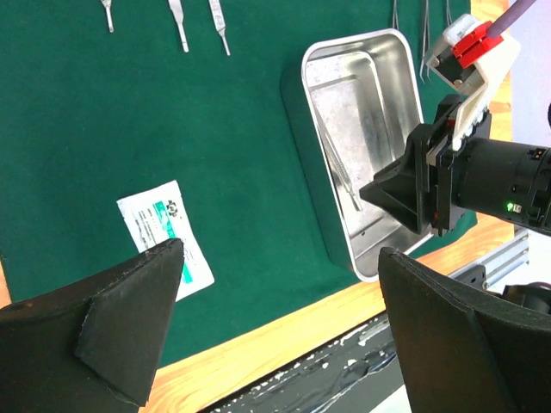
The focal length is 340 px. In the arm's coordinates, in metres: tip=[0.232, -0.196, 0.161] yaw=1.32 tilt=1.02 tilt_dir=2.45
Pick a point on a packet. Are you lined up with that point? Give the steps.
Packet: pixel (164, 228)
Spot straight below the gripper: (176, 231)
Error right in the image: about -0.010 m
Error up in the image: about 0.002 m
Image right, in the arm's axes = (cos(yaw), sin(yaw)) = (cos(1.32), sin(1.32)) = (0.248, 0.969)
Image up, in the arm's axes = (-sin(yaw), cos(yaw)) = (-0.969, 0.248)
Move = error right * image right + error up * image up = -0.010 * (0.248, 0.969) + 0.002 * (-0.969, 0.248) = (-0.004, -0.009) m
New position = tip + move = (0.232, -0.196) + (-0.004, -0.009) = (0.228, -0.205) m
Length of the move = sqrt((-0.004)^2 + (-0.009)^2) = 0.010 m
Lined up (within 0.02 m)? 0.010 < 0.02, so yes
